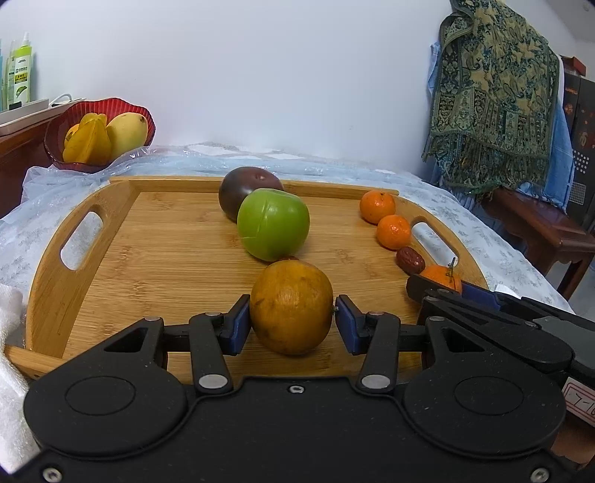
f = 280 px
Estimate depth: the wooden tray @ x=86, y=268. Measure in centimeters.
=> Close to 17.1 cm.
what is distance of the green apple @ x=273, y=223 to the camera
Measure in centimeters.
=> The camera is 20.0 cm from the green apple @ x=273, y=223.
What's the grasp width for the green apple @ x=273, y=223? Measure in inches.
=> Close to 2.2 in.
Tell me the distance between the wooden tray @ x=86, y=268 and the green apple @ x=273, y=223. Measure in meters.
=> Just about 0.156 m.
